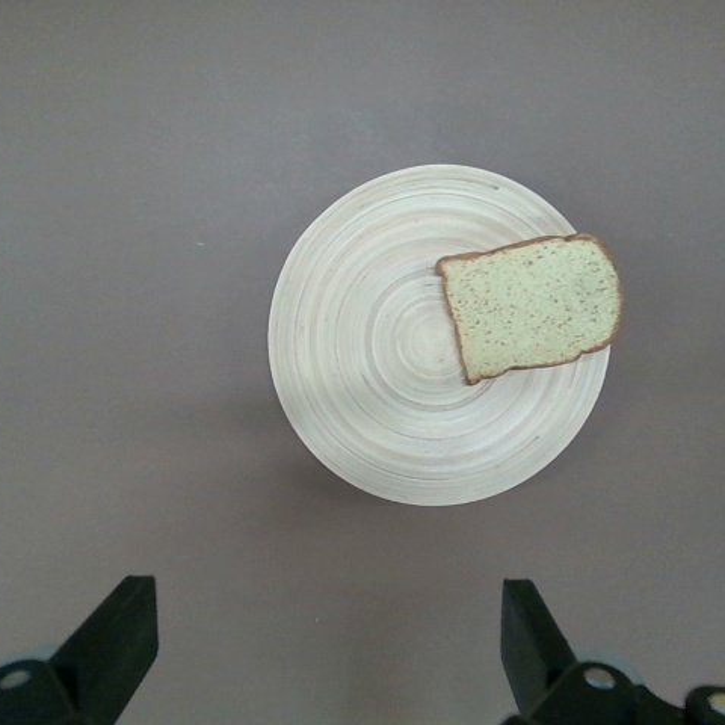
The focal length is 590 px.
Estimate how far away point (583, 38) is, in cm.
50.0
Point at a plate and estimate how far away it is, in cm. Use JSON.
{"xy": [379, 401], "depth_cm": 54.2}
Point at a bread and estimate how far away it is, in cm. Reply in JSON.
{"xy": [536, 302], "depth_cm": 49.3}
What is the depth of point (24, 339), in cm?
53.9
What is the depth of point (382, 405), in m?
0.542
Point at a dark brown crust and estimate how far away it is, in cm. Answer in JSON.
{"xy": [567, 237], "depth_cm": 47.3}
